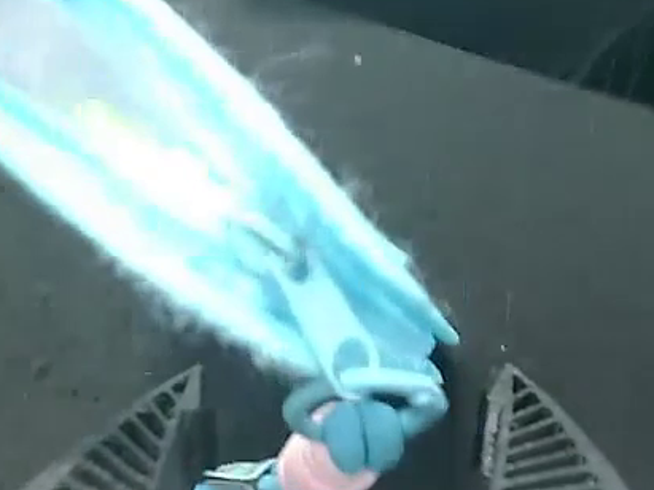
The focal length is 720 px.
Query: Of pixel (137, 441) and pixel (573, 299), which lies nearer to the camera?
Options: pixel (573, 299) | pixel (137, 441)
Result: pixel (137, 441)
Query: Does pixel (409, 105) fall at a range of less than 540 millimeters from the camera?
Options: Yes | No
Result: Yes
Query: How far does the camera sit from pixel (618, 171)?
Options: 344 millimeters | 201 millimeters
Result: 344 millimeters
